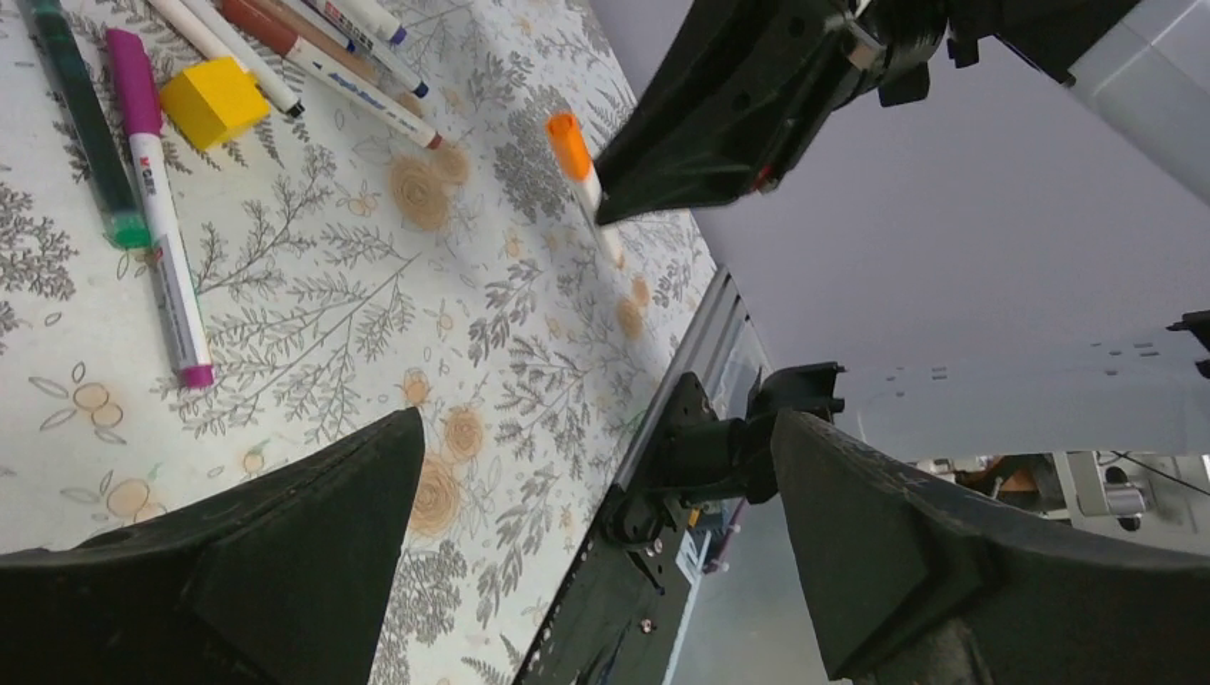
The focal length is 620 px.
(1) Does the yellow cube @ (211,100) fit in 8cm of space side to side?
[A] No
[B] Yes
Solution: B
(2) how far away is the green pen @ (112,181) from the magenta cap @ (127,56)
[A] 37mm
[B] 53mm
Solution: B
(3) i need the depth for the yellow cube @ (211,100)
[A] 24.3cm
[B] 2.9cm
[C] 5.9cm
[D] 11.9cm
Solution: A
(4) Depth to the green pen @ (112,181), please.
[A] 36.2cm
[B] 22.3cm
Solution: B
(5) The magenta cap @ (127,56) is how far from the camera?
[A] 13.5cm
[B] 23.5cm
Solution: B
